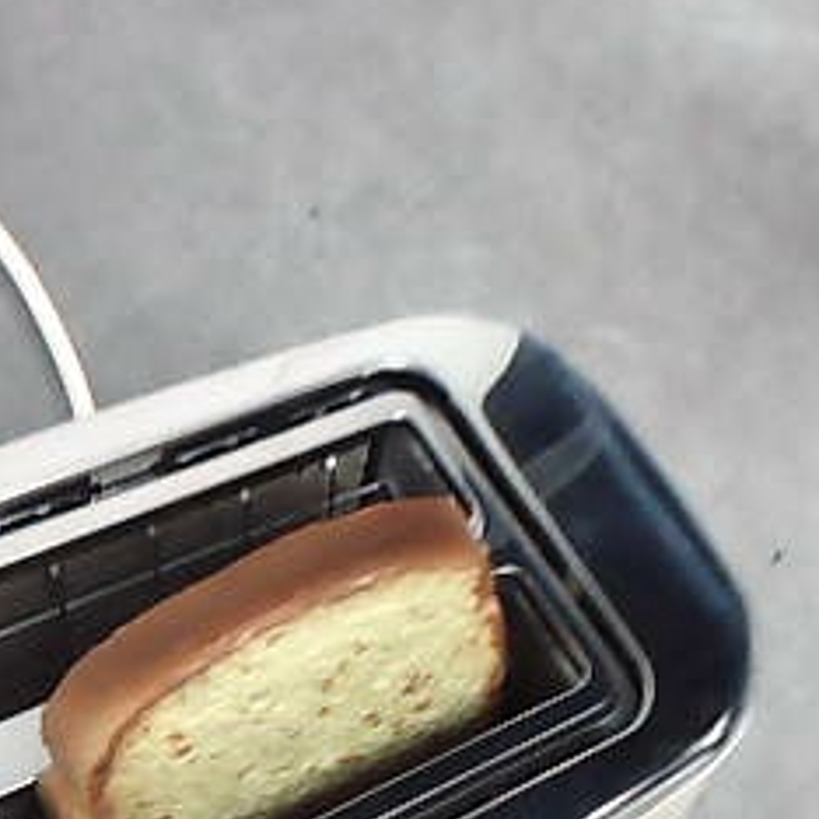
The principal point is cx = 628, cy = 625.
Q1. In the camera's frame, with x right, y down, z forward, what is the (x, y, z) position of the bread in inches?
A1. [-2.5, 0.2, 14.0]

